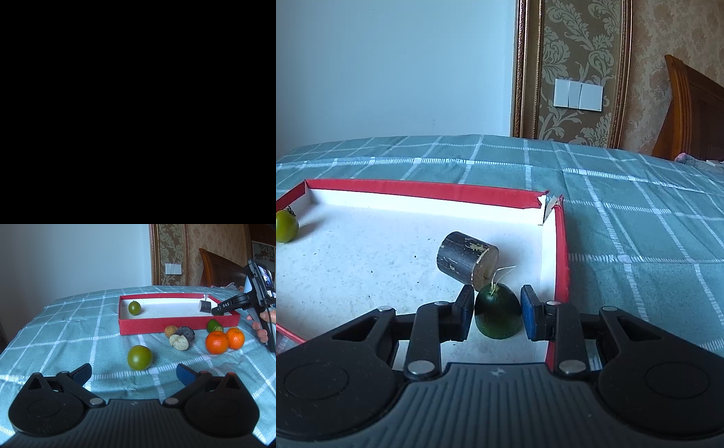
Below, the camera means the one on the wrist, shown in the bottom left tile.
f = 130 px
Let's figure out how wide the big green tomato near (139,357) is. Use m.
0.033 metres.

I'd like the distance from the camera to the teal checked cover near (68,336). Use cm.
26.0 centimetres.

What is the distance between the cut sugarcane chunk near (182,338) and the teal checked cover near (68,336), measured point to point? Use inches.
9.1 inches.

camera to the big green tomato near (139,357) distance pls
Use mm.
159 millimetres.

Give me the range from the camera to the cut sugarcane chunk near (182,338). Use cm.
18.7 centimetres.

